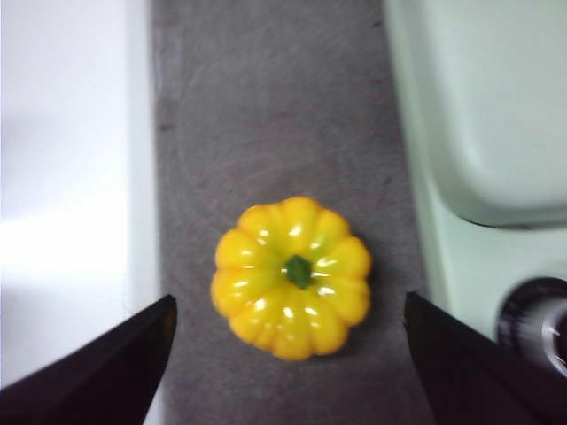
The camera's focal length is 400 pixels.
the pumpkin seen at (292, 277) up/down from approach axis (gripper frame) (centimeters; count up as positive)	-2.1
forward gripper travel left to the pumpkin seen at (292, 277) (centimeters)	5.2
